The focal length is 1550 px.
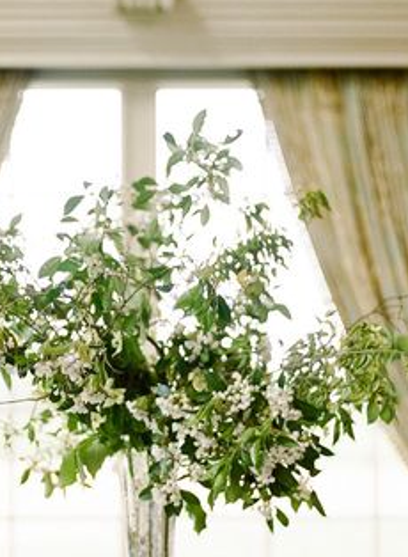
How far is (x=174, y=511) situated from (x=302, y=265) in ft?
9.13

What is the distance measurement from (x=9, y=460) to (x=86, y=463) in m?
2.65

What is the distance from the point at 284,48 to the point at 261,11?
16cm

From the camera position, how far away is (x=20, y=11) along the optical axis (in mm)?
5589

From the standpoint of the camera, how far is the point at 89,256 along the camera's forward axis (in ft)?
10.4

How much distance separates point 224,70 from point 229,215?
549 mm

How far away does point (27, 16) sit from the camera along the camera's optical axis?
5.59 m

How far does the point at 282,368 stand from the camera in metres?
3.19

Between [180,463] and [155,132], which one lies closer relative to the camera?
[180,463]

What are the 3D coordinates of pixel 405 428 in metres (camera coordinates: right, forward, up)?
(0.74, 5.71, -0.55)

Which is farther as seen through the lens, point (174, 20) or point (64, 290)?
point (174, 20)

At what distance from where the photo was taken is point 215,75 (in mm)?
5830

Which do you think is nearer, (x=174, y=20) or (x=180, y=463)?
(x=180, y=463)

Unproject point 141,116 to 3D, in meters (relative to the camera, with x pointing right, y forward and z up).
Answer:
(-0.24, 5.84, 0.61)

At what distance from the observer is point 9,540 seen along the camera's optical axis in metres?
5.80

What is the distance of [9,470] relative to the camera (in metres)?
5.79

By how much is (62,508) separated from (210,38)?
1839mm

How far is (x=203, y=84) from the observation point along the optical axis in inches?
231

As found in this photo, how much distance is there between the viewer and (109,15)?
5610 mm

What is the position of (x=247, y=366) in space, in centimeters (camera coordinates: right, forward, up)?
(9, 319, -18)

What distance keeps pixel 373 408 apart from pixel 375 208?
2677mm
